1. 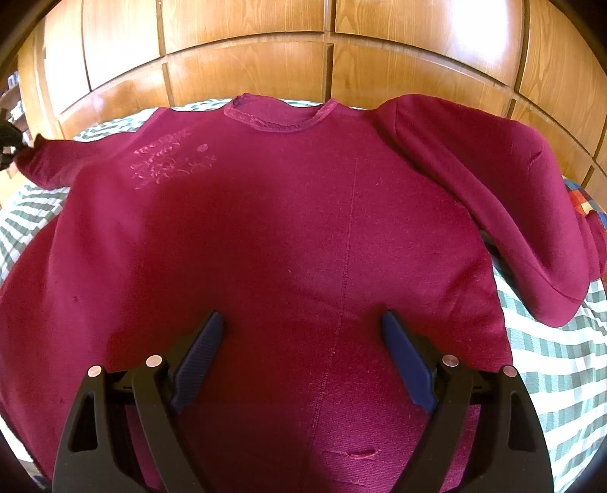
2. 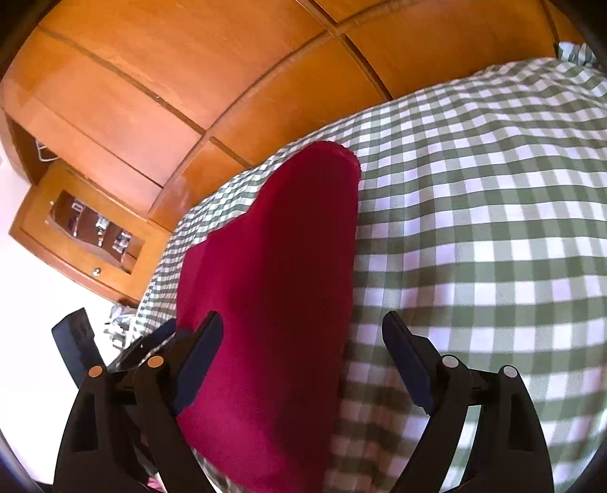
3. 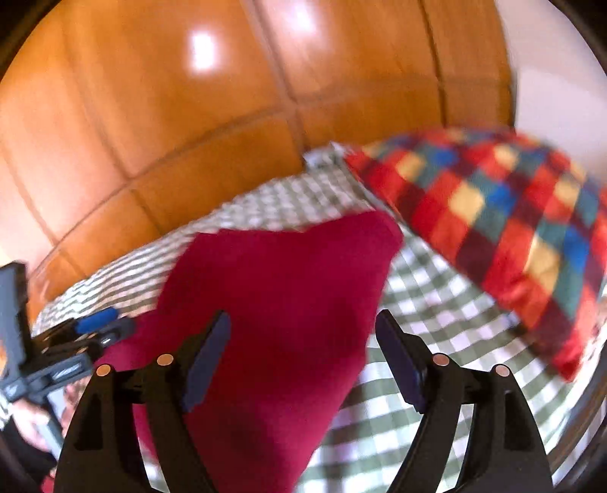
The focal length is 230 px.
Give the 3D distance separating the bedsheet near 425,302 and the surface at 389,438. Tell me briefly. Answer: Roughly 130 millimeters in a straight line.
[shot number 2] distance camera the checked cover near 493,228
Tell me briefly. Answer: About 119 millimeters.
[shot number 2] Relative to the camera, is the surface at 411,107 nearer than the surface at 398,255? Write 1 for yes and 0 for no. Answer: 0
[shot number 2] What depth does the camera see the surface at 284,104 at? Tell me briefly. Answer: Roughly 375 millimeters.
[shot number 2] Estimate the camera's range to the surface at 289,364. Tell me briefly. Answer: The surface at 289,364 sits about 147 millimeters away.
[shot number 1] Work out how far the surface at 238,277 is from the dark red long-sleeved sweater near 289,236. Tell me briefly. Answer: They're about 39 millimeters apart.
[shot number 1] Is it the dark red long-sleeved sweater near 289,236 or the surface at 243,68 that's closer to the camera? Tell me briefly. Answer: It's the dark red long-sleeved sweater near 289,236.
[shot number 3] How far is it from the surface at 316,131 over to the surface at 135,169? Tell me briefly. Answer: About 395 millimeters, straight-line.
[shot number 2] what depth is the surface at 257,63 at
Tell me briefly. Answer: It's about 299 millimeters away.
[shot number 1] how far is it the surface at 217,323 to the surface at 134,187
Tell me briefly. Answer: Estimated: 174 millimeters.
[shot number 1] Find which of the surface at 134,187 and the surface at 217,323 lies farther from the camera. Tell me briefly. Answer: The farther one is the surface at 134,187.
